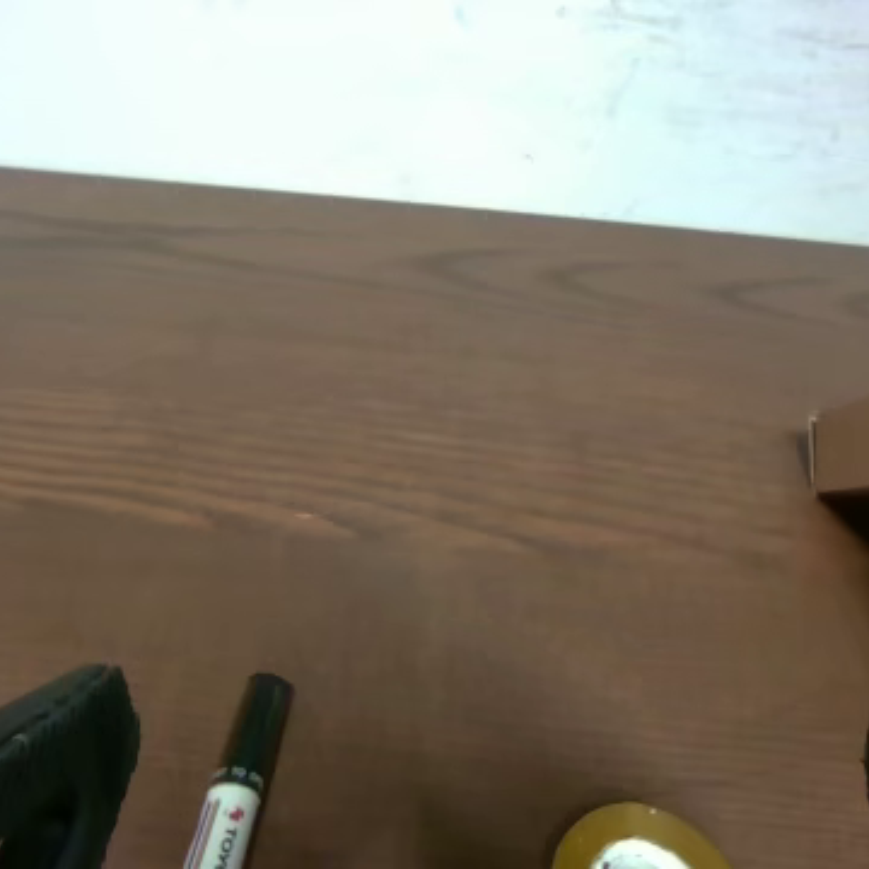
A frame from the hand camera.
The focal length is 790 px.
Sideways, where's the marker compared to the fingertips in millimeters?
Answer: 74 millimeters left
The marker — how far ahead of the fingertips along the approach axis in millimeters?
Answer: about 88 millimeters
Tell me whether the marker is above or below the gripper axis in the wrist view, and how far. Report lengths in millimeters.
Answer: 120 millimeters down
